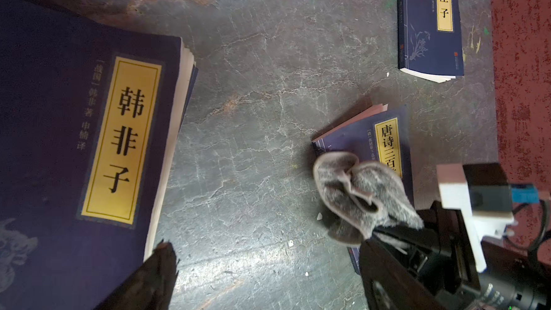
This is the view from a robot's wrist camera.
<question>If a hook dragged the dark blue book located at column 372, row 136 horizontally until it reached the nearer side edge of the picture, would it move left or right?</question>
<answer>Right.</answer>
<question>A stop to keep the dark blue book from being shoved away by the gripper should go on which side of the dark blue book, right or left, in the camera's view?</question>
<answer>Right.</answer>
